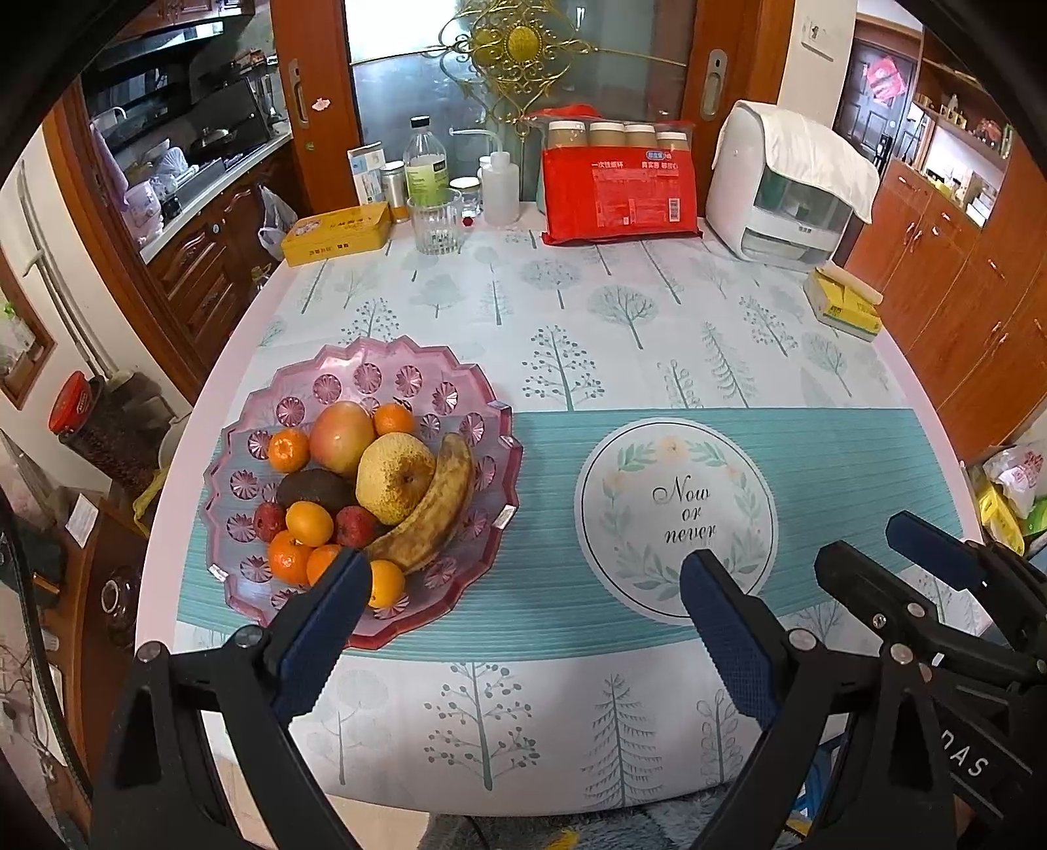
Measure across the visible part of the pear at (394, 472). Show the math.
Real size ~ 6.7 cm
Opposite edges: (365, 508), (421, 441)
Size in the image = sqrt((421 - 365)**2 + (508 - 441)**2) = 87 px
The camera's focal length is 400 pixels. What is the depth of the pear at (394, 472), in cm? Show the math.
Distance from the camera = focal length * real size / size in the image = 400 * 6.7 / 87 = 30.8 cm
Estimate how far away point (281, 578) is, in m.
0.254
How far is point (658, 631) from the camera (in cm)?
28.3
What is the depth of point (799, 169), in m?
0.394
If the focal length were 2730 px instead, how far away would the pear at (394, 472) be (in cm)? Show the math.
Distance from the camera = focal length * real size / size in the image = 2730 * 6.7 / 87 = 210.2 cm
